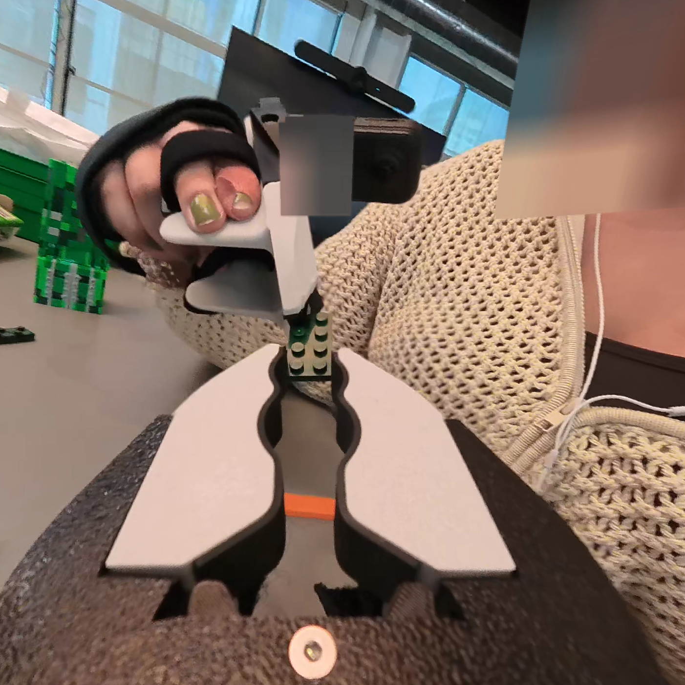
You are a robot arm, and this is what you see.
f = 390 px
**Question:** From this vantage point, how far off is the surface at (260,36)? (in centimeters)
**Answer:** Roughly 383.6 centimeters.

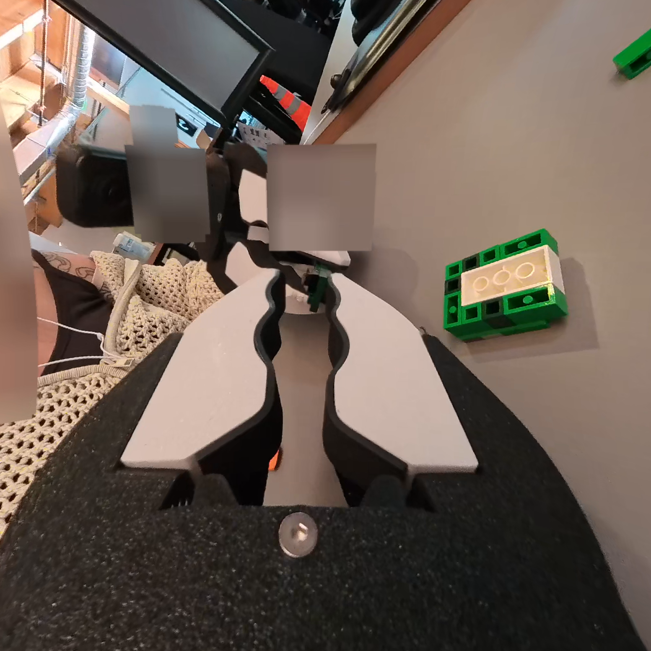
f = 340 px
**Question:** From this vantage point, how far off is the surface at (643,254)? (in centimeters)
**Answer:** Roughly 11.6 centimeters.

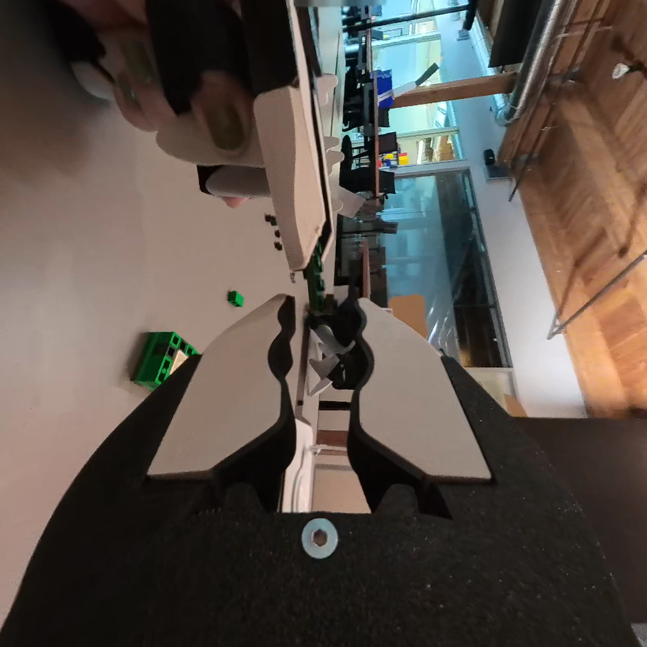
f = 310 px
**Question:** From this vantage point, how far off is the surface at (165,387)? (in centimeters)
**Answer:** Roughly 8.1 centimeters.

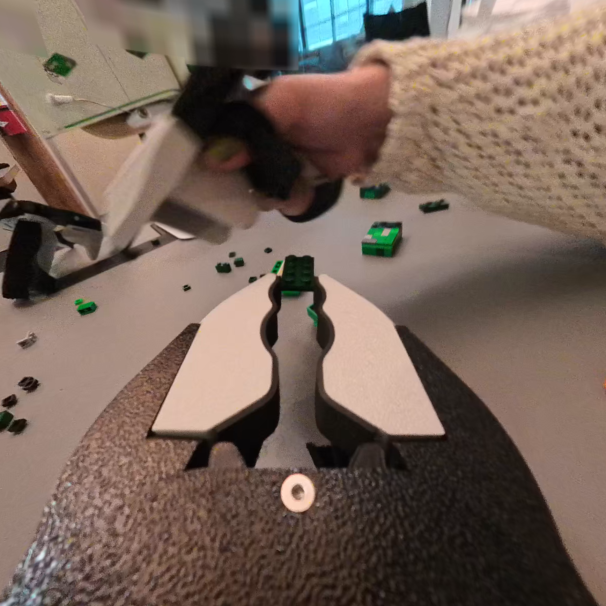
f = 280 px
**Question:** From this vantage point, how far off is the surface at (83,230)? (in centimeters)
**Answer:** Roughly 40.3 centimeters.

